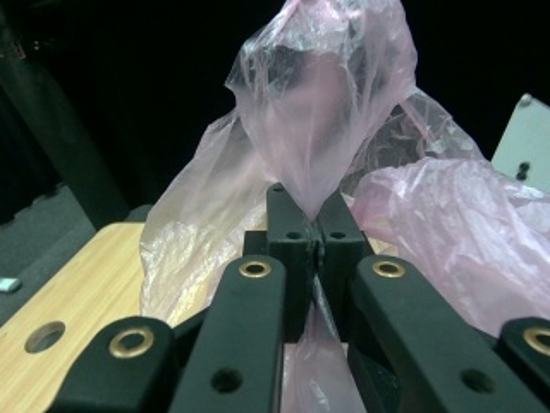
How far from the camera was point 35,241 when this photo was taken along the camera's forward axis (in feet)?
6.705

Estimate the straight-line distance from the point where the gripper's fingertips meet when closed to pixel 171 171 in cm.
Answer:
139.9

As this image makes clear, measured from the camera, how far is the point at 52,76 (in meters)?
1.309

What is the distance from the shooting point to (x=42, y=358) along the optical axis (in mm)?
437

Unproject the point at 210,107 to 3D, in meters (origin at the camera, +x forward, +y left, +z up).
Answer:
(1.196, 0.207, 0.317)

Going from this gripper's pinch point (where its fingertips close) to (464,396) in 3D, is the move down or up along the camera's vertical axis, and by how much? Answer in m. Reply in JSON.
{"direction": "down", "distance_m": 0.017}

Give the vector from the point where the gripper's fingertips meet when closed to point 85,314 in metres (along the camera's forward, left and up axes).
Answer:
(0.378, 0.261, -0.136)

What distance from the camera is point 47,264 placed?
1.823 meters

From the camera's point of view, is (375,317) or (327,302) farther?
(327,302)

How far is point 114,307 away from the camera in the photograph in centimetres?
49.3

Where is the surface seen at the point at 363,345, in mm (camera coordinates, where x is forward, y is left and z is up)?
(79, -19, -29)

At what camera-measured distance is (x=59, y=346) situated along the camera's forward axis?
45.0 centimetres

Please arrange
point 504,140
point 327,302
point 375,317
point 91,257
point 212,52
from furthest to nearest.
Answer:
point 212,52
point 91,257
point 504,140
point 327,302
point 375,317

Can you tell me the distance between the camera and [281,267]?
76 millimetres

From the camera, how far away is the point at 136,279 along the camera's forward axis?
533mm

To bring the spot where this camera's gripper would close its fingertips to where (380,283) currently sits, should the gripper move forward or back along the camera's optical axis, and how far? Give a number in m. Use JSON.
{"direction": "back", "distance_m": 0.042}

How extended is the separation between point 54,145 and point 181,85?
0.617 m

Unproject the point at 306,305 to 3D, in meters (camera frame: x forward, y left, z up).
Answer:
(0.089, -0.008, -0.024)

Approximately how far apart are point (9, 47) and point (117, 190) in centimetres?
63.1

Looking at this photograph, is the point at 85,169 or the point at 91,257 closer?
the point at 91,257

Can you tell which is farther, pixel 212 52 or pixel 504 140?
pixel 212 52

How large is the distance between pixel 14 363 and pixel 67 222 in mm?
1939

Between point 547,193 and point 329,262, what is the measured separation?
14.7 cm

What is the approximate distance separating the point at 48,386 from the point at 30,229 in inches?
84.31

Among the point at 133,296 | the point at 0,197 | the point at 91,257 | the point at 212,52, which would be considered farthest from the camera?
the point at 0,197

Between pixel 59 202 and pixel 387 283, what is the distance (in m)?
2.757

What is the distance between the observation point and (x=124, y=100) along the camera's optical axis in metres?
1.320
